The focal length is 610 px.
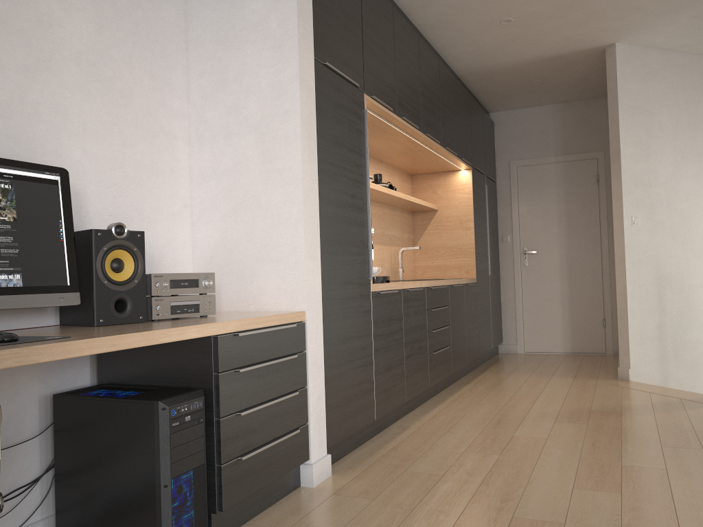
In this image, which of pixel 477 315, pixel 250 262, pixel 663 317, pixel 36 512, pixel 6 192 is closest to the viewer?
pixel 6 192

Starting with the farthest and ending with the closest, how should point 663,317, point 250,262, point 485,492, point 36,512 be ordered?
point 663,317
point 250,262
point 485,492
point 36,512

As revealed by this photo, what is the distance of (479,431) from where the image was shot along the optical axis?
3407 millimetres

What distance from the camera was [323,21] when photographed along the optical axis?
9.49 ft

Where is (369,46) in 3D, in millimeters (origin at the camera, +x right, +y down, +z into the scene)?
(99, -1223, 3426)

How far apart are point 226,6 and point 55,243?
144cm

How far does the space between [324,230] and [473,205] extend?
3.19 m

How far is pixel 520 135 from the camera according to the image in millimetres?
6732

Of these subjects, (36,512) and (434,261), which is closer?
(36,512)

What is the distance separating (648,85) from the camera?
4988mm

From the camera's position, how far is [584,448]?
3023 mm

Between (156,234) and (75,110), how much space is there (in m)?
0.61

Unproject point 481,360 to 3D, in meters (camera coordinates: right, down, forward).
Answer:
(1.28, 0.95, 5.98)

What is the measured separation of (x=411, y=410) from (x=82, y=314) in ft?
8.05

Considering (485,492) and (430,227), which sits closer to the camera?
(485,492)

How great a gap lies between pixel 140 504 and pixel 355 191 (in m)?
1.84

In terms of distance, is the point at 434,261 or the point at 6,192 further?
the point at 434,261

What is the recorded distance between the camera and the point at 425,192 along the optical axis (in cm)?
589

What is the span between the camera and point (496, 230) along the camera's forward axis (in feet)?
21.9

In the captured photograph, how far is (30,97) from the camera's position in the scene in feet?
6.92

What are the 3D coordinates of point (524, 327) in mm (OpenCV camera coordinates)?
(1905, 705, 6690)

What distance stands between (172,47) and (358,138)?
1014 mm

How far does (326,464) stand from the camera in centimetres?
270
